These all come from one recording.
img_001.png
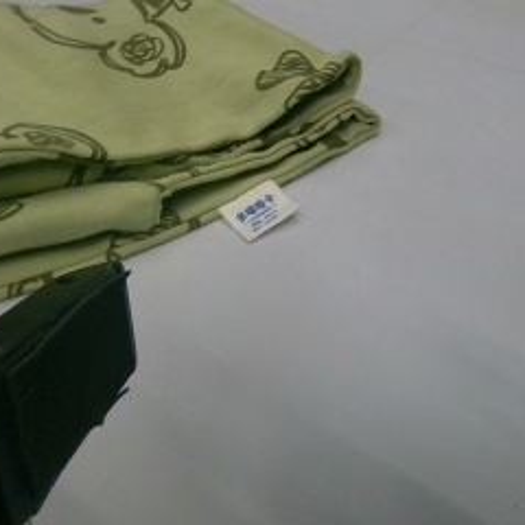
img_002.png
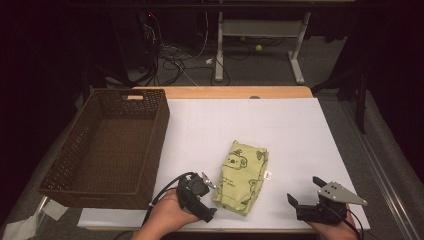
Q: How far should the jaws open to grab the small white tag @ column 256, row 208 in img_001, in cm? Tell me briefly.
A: About 2.7 cm across.
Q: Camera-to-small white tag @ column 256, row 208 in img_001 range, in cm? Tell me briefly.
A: Depth: 19.0 cm.
